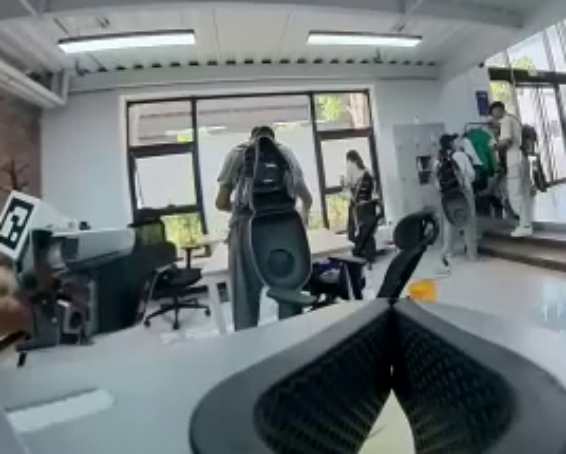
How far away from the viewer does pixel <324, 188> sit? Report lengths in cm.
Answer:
~467.2 cm
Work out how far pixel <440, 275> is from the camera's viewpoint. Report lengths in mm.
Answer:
~3220 mm
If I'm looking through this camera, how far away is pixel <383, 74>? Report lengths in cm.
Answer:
~416.0 cm
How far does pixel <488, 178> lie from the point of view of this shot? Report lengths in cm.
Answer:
~420.0 cm
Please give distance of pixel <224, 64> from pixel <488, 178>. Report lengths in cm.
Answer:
~427.1 cm
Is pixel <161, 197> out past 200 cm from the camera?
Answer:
yes
